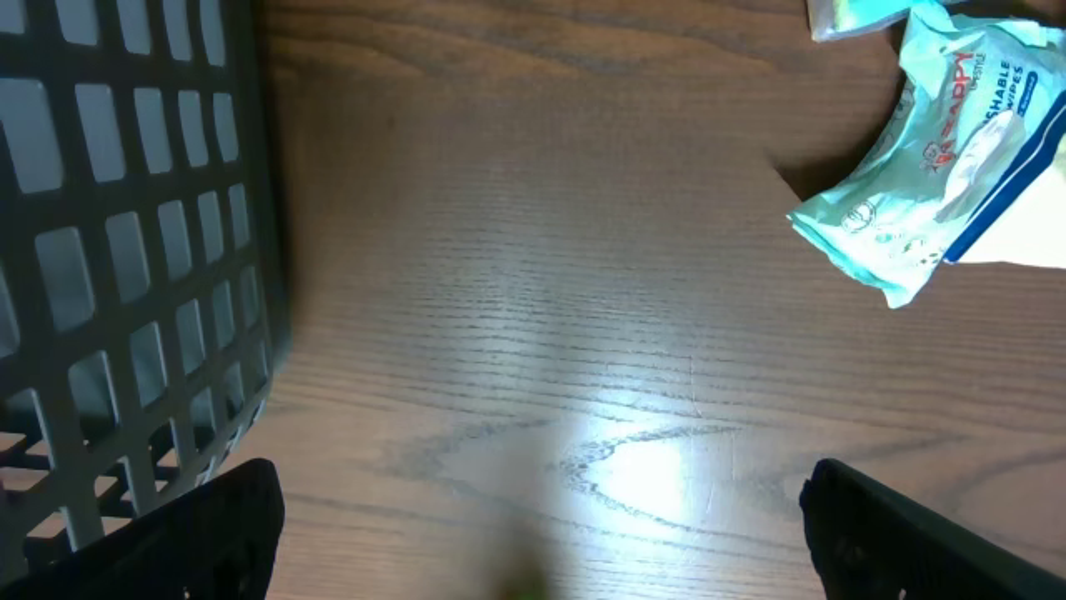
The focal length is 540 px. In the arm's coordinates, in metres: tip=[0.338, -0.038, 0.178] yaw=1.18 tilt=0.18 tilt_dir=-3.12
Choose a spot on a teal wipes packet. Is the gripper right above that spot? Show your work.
Teal wipes packet: pixel (886, 222)
Where the gripper would land: (563, 259)
Error right in the image ≈ 0.132 m
Error up in the image ≈ 0.028 m
Image right, in the arm's axes = (cos(yaw), sin(yaw)) = (cos(1.18), sin(1.18)) = (0.381, 0.925)
Image up, in the arm's axes = (-sin(yaw), cos(yaw)) = (-0.925, 0.381)
Move = error right × image right + error up × image up = 0.132 × (0.381, 0.925) + 0.028 × (-0.925, 0.381) = (0.024, 0.133) m
Goal = tip + move = (0.338, -0.038) + (0.024, 0.133) = (0.362, 0.095) m
Distance to move = √(0.024² + 0.133²) = 0.135 m
Lined up (within 0.02 m)? 0.135 ≥ 0.02, so no
